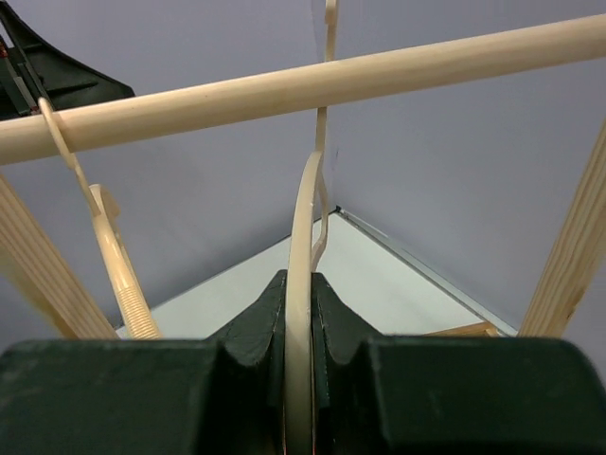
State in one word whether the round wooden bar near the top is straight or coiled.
straight

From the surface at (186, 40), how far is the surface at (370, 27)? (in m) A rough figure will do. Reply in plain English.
The estimated distance from the surface at (370, 27) to the surface at (186, 40) is 0.34 m.

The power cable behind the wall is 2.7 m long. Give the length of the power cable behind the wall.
2.7 m

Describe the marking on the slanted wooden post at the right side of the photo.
wood grain lines

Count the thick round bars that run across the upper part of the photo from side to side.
one

